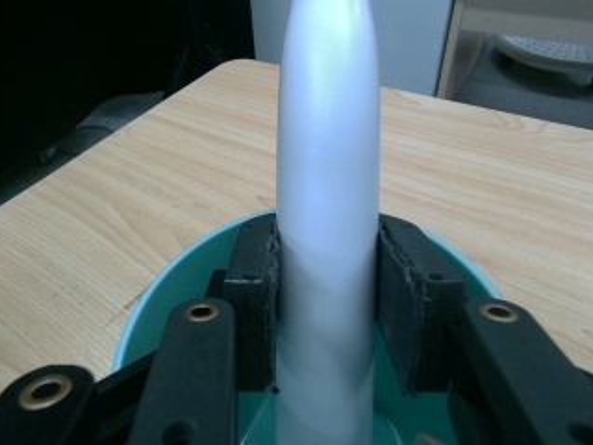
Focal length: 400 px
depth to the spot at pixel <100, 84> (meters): 1.349
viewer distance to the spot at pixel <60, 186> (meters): 0.291
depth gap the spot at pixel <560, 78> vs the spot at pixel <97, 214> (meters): 1.345
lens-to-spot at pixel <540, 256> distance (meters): 0.225
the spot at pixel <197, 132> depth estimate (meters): 0.330
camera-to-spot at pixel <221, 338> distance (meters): 0.062
